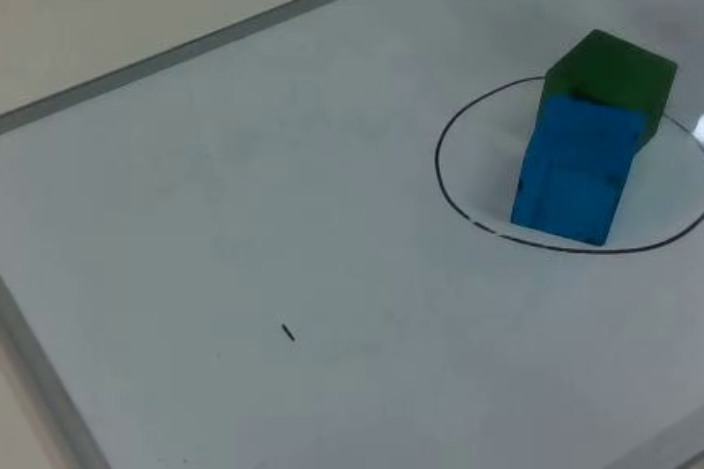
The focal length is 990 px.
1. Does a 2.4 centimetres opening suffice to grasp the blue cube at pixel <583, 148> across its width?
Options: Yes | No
No
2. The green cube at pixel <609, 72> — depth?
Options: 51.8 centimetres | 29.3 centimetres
51.8 centimetres
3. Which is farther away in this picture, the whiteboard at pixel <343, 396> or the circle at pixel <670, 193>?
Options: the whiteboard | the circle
the circle
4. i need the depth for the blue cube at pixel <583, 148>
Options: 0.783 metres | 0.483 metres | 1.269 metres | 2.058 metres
0.483 metres
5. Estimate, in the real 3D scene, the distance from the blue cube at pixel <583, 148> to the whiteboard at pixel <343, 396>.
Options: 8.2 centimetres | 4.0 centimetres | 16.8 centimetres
16.8 centimetres
